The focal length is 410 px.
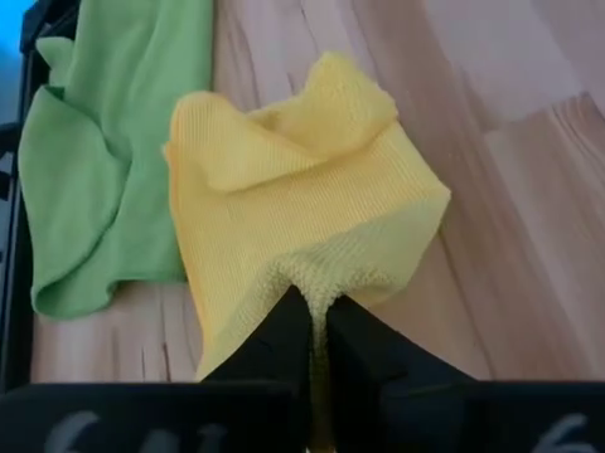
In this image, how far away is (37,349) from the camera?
310 mm

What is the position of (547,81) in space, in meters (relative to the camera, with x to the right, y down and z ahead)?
(0.112, -0.067, 0.196)

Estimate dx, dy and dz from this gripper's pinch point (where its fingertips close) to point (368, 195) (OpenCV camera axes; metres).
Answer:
(0.029, -0.035, 0.087)

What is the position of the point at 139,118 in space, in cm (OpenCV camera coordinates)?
(-13.2, -8.7, 32.1)

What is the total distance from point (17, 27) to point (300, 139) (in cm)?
332.0

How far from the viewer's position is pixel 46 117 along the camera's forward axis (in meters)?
0.336

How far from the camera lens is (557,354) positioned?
0.542 ft

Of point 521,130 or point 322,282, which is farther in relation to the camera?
point 521,130

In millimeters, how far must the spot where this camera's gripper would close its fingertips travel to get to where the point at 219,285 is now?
114

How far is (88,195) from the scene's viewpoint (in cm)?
32.0

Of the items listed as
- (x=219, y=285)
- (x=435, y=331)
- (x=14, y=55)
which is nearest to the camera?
(x=435, y=331)

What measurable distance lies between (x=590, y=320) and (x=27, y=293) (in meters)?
0.381

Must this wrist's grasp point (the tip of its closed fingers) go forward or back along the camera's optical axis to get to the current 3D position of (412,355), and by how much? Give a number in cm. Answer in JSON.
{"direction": "back", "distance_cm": 4.3}

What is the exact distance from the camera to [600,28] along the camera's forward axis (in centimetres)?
19.2

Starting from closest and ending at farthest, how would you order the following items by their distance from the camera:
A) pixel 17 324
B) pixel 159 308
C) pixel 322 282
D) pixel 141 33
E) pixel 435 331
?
pixel 322 282, pixel 435 331, pixel 159 308, pixel 17 324, pixel 141 33

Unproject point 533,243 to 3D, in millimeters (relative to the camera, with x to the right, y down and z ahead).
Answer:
(97, 7, 180)

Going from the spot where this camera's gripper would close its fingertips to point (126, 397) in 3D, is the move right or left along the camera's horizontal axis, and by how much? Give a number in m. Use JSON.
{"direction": "left", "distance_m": 0.017}

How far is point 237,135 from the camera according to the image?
0.719 feet

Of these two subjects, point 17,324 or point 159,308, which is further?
point 17,324

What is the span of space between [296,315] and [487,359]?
126 millimetres

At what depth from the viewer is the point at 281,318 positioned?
8.1cm

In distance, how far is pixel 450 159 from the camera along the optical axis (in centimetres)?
20.6

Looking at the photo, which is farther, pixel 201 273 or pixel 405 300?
pixel 201 273

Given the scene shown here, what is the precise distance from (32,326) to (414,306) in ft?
1.007

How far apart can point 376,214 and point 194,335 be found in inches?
5.30

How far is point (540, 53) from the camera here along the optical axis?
0.658 feet

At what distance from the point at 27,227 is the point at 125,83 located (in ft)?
0.513
